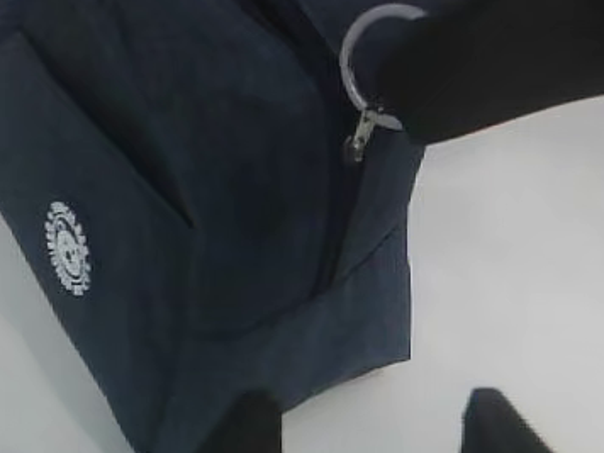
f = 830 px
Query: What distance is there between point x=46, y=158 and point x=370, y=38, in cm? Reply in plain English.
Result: Point x=370, y=38 lies at a distance from point x=46, y=158 of about 13.8 cm.
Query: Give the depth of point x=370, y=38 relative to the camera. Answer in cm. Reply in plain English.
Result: From the lens, point x=370, y=38 is about 22.6 cm away.
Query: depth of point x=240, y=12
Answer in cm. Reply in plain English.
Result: Seen from the camera, point x=240, y=12 lies at a depth of 23.0 cm.
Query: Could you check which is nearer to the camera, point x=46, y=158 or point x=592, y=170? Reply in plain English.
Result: Between point x=46, y=158 and point x=592, y=170, the one more in the foreground is point x=46, y=158.
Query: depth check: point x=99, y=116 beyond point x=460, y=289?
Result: No.
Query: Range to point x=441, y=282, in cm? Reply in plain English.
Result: The camera is separated from point x=441, y=282 by 39.1 cm.
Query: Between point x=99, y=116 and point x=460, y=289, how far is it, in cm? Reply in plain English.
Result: The 3D distance between point x=460, y=289 and point x=99, y=116 comes to 20.0 cm.
